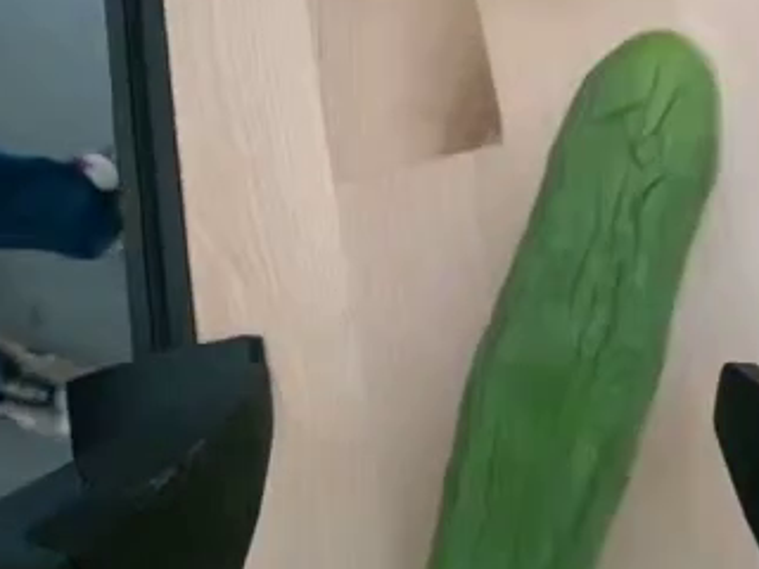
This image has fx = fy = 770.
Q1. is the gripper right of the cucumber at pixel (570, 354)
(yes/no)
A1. no

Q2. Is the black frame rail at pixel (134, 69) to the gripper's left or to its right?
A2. Left, I think.

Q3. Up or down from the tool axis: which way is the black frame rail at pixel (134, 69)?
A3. Go up.

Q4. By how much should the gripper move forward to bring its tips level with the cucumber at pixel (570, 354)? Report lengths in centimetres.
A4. About 4.0 cm, forward only.

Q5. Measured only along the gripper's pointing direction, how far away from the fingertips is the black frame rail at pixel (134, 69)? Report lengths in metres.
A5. Roughly 0.141 m.

